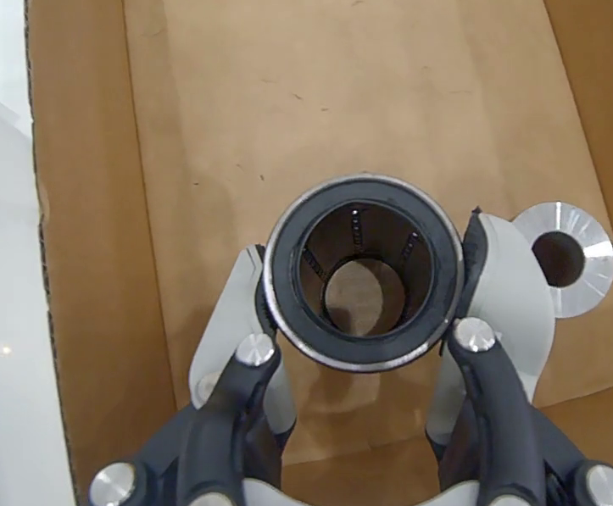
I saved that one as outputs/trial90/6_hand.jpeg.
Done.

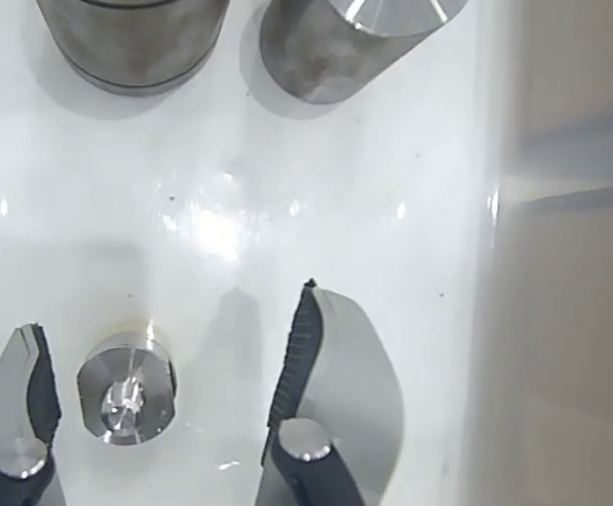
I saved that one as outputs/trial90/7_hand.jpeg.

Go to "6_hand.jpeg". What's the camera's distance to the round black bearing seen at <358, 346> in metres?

0.10 m

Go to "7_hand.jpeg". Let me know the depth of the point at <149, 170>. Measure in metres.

0.15 m

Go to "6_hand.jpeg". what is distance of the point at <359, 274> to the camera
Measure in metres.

0.17 m

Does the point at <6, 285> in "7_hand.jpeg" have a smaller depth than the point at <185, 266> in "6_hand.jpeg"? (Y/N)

Y

